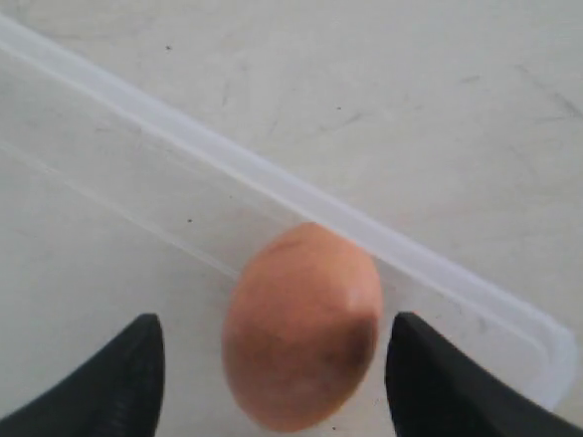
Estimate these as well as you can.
- Check the distance from my fingertips to the brown egg. A rough figure will do. Answer in a sentence.
- The brown egg is 1 cm away.
